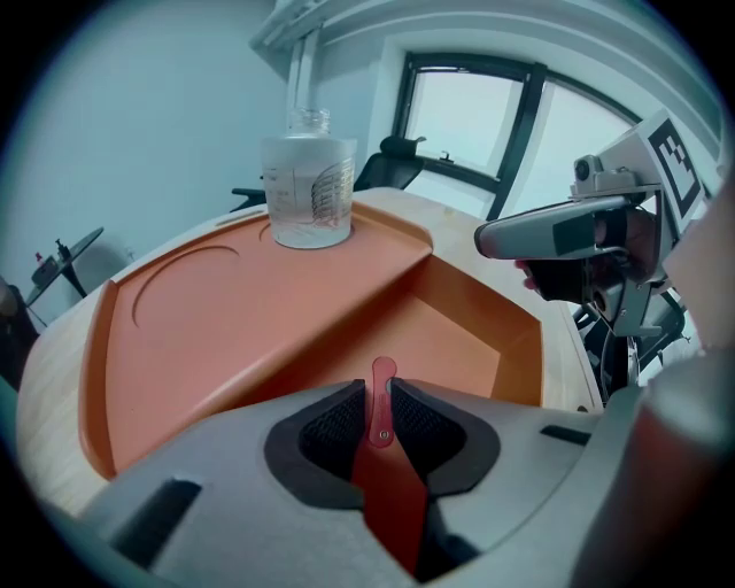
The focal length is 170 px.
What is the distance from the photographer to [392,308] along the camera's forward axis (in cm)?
16.8

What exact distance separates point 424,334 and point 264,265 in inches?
5.48

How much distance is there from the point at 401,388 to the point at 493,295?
0.359ft

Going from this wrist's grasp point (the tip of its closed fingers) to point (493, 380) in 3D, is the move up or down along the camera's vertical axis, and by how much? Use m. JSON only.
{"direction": "down", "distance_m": 0.024}

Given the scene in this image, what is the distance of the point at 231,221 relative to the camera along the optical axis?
30.3cm

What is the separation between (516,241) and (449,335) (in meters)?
0.103

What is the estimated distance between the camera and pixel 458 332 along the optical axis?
160mm

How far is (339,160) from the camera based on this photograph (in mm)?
83

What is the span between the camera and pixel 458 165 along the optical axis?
96.9 centimetres

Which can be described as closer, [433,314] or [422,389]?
[422,389]

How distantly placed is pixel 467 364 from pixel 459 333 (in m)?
0.032

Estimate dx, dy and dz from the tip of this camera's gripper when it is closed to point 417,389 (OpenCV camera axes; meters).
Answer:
(0.017, -0.001, -0.023)

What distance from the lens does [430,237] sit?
0.144 metres

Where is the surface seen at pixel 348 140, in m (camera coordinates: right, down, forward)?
(-0.014, -0.090, 0.081)

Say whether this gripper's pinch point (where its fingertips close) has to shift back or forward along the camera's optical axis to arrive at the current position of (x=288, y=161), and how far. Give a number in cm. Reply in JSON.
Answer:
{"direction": "back", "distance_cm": 3.2}

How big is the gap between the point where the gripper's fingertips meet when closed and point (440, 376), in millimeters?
52

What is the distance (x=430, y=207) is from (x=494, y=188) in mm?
750

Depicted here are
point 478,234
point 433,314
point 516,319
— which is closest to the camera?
point 478,234

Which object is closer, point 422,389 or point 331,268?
point 422,389

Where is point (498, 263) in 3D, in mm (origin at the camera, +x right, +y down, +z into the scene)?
(275, -67, 326)

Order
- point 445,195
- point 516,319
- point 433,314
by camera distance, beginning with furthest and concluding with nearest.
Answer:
1. point 445,195
2. point 433,314
3. point 516,319

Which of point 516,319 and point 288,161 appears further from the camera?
point 516,319

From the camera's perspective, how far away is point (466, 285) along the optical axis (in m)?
0.142

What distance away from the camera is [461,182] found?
3.354ft

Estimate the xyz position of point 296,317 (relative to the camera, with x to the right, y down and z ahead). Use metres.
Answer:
(-0.035, 0.011, 0.077)

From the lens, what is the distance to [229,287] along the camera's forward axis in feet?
0.270
